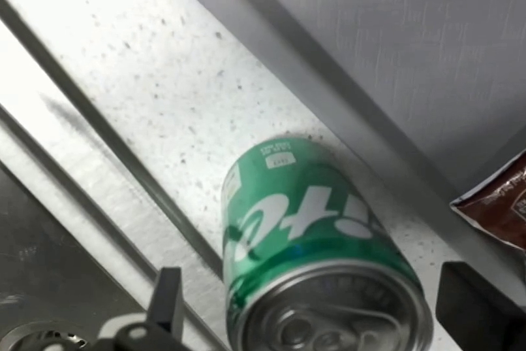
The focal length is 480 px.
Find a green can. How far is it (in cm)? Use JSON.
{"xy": [331, 325], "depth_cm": 13.0}
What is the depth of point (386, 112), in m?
0.203
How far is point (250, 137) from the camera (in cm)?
20.8
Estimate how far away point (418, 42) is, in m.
0.191
